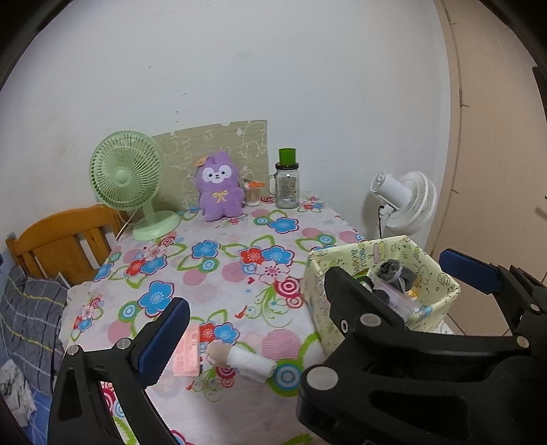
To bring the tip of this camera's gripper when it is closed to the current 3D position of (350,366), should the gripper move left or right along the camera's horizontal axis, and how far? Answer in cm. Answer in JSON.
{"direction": "right", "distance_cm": 2.1}

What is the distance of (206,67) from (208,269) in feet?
2.029

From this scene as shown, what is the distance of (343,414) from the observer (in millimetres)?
35

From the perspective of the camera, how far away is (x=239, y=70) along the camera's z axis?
51.2cm

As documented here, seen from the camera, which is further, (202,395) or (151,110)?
(151,110)

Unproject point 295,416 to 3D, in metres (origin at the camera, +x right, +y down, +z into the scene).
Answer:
(0.023, 0.210, 0.183)

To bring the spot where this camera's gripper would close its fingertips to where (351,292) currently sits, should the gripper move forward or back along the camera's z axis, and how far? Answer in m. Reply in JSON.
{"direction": "back", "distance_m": 0.048}

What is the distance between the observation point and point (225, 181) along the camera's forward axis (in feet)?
1.960

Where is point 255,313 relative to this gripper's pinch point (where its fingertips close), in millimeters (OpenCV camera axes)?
(-33, 86, 196)

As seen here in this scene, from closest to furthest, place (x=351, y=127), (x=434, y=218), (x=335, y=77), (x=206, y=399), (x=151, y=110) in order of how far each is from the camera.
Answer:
1. (x=206, y=399)
2. (x=151, y=110)
3. (x=335, y=77)
4. (x=351, y=127)
5. (x=434, y=218)

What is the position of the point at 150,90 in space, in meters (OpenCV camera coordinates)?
(-0.404, -0.478, 0.461)

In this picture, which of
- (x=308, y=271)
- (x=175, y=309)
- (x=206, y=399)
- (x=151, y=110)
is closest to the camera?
(x=175, y=309)

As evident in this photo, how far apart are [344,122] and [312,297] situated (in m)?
0.699

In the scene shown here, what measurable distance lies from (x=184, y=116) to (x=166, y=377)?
689mm

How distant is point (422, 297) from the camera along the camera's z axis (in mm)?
278

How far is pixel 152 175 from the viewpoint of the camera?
0.442 m

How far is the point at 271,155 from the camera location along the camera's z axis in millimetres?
698

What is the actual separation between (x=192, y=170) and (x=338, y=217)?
1.640 ft

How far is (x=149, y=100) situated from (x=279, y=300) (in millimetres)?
703

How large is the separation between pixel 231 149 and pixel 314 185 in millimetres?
347

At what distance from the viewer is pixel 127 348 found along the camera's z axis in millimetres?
62

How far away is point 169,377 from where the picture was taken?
8.67 inches

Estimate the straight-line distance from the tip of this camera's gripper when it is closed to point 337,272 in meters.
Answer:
0.049

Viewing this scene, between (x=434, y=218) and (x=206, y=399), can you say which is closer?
(x=206, y=399)

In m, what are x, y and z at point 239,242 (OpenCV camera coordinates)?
(-0.086, 0.009, 0.504)

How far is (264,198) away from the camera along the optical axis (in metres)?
0.740

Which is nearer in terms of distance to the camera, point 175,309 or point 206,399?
point 175,309
